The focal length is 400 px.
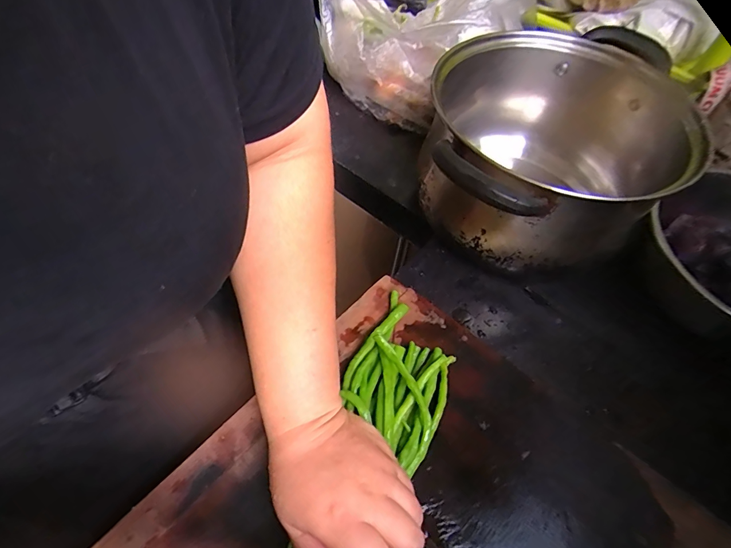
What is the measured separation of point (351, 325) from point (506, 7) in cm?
44.7

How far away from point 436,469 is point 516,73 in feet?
1.392

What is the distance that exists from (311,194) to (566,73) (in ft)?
1.313

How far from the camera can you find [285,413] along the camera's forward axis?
0.265m

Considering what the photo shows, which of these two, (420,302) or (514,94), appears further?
(514,94)

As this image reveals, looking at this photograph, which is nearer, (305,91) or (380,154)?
(305,91)

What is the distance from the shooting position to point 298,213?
0.268 meters

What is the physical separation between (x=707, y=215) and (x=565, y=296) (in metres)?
0.210

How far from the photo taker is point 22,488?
210 millimetres

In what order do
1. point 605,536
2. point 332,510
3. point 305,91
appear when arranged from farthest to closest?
point 605,536, point 305,91, point 332,510

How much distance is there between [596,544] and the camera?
0.286 meters

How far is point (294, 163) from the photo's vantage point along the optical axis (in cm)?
26.7

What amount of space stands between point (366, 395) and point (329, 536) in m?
0.110

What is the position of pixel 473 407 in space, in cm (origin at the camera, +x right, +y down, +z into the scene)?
(9.0, 11.3, 33.1)

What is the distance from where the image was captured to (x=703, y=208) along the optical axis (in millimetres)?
473

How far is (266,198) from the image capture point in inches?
10.41

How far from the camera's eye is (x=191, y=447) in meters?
0.303

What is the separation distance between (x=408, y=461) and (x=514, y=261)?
21.9 cm

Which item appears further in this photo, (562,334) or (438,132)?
(562,334)

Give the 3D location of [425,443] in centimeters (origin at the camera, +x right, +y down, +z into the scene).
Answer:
(4.5, 12.8, 29.7)

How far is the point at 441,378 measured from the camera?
1.097 ft

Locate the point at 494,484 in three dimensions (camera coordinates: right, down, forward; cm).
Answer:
(10.0, 16.3, 30.4)

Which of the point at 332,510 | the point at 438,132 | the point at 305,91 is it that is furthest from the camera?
the point at 438,132
